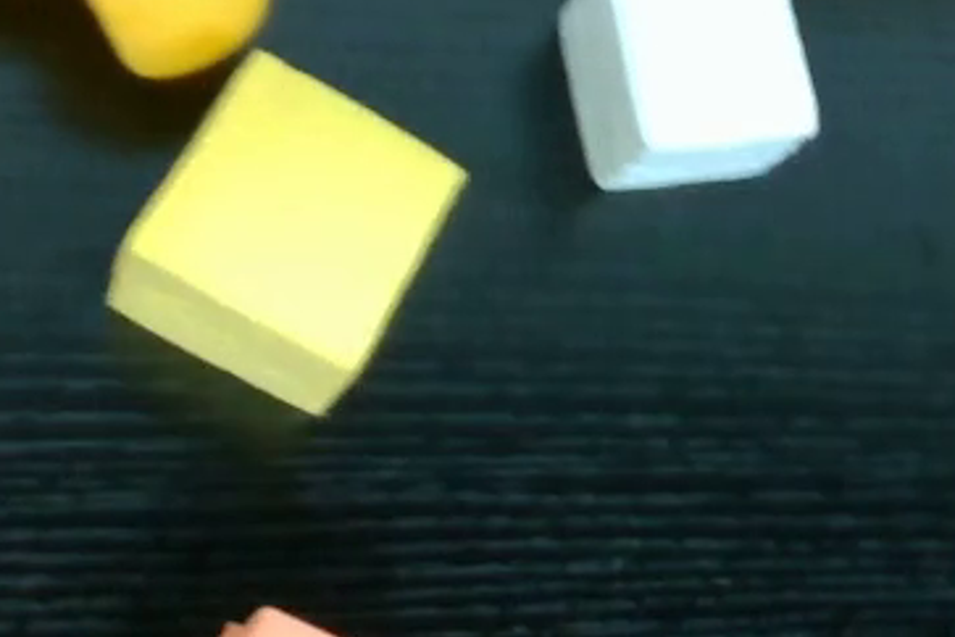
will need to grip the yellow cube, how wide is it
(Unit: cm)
I'd put it at 3.6cm.
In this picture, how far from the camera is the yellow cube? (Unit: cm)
The yellow cube sits about 22.6cm away.
